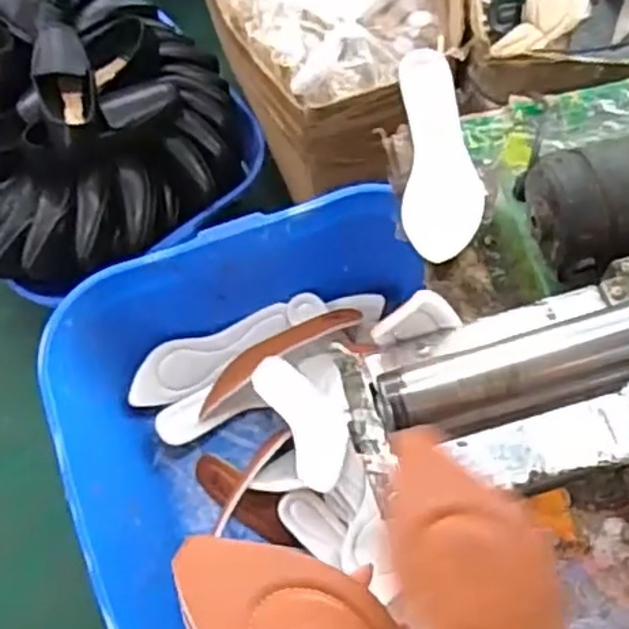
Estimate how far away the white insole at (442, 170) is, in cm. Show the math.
Edge pixels: (441, 51), (445, 263)
True size ~ 21.5 cm
Size in pixels = sqrt((445 - 441)**2 + (263 - 51)**2) = 212 px
Focal length ~ 760 px
Distance = focal length * true size / size in pixels = 760 * 21.5 / 212 = 77.1 cm
